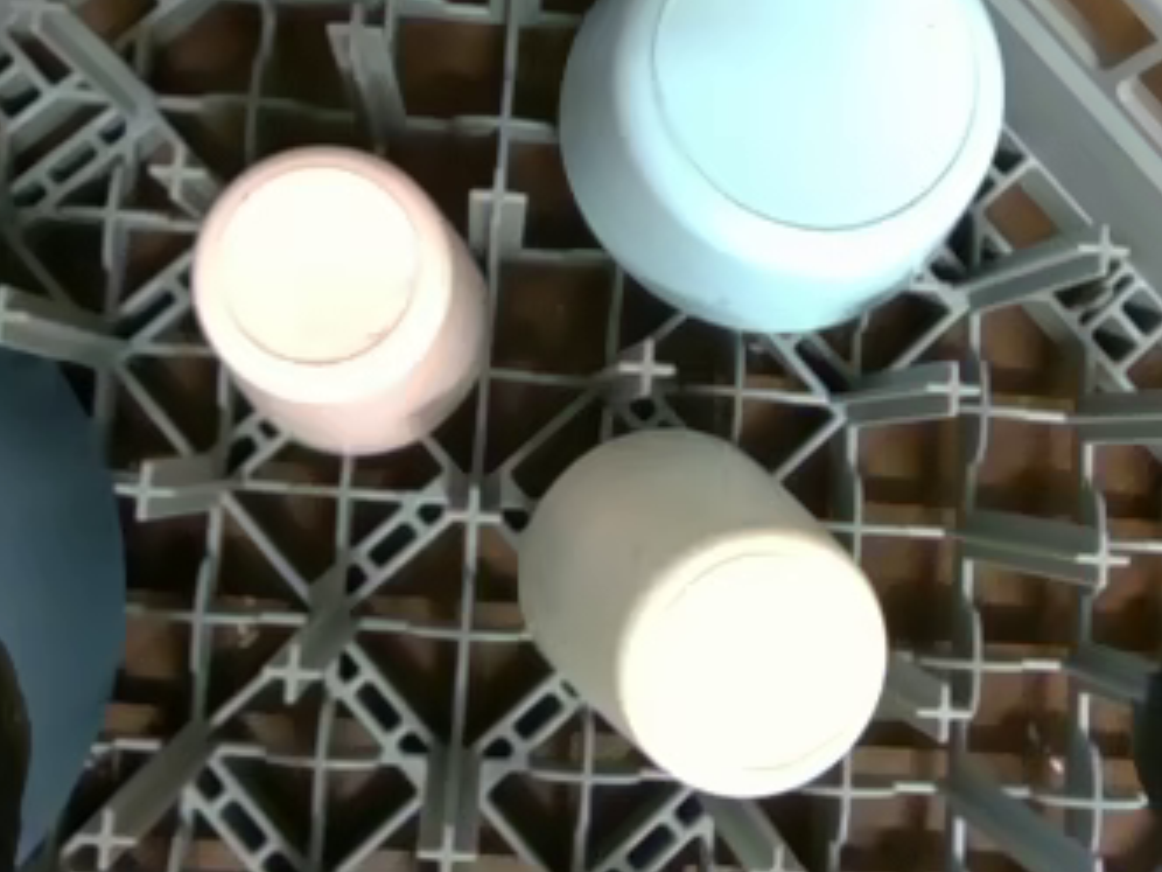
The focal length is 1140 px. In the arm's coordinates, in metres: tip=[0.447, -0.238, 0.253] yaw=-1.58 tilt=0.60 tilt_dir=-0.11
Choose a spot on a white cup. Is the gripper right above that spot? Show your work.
White cup: at (694, 597)
Spot straight below the gripper: (514, 574)
Error right in the image ≈ 0.034 m
Error up in the image ≈ 0.001 m
Image right, in the arm's axes = (cos(yaw), sin(yaw)) = (cos(-1.58), sin(-1.58)) = (-0.009, -1.000)
Image up, in the arm's axes = (-sin(yaw), cos(yaw)) = (1.000, -0.009)
Move = error right × image right + error up × image up = 0.034 × (-0.009, -1.000) + 0.001 × (1.000, -0.009) = (0.001, -0.034) m
Goal = tip + move = (0.447, -0.238) + (0.001, -0.034) = (0.448, -0.272) m
Distance to move = √(0.001² + (-0.034)²) = 0.034 m
Lined up (within 0.02 m)? 0.034 ≥ 0.02, so no
